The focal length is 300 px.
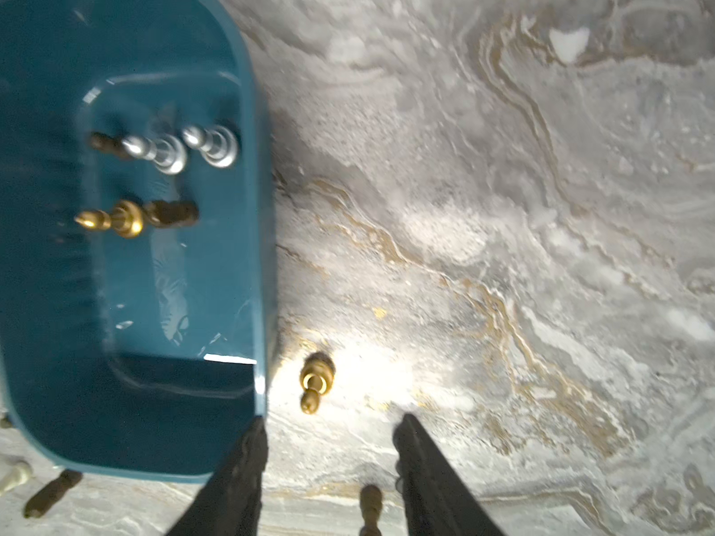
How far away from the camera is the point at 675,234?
198 millimetres

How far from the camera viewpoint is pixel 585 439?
221 millimetres

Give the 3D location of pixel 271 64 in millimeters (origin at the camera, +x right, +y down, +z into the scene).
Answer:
(-57, -124, 190)

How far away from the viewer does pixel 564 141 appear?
0.19 meters

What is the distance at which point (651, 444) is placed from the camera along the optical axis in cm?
21.9

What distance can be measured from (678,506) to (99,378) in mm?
419

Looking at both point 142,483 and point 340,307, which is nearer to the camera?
point 340,307

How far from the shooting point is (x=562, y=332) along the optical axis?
21.0 cm

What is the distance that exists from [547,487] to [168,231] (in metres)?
0.32

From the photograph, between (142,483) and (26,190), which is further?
(142,483)

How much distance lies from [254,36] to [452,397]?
26.5 cm

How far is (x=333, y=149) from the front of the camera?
19.7cm

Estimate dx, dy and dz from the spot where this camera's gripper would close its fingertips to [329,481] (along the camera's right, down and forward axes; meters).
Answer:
(-0.016, 0.107, 0.140)

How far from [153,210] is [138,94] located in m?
0.09

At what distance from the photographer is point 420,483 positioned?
82 mm

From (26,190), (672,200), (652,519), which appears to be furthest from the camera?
(652,519)

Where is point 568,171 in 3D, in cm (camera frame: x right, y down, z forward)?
(12.9, -5.6, 19.5)

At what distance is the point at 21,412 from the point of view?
0.17 m

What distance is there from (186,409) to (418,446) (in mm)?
199

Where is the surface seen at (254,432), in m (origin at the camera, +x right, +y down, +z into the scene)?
(-0.029, 0.042, 0.081)

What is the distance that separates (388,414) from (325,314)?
0.08 metres

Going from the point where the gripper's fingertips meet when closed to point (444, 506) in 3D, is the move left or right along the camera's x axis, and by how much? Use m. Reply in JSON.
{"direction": "right", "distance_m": 0.025}

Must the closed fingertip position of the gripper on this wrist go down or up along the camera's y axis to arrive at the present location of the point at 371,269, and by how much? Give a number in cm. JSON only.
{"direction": "up", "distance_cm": 4.8}

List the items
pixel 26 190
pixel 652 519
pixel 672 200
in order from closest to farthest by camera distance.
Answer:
pixel 26 190 → pixel 672 200 → pixel 652 519

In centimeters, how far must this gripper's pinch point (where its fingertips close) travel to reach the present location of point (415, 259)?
13.1

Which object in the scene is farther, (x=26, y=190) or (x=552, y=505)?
(x=552, y=505)

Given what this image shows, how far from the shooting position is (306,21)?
0.610 ft
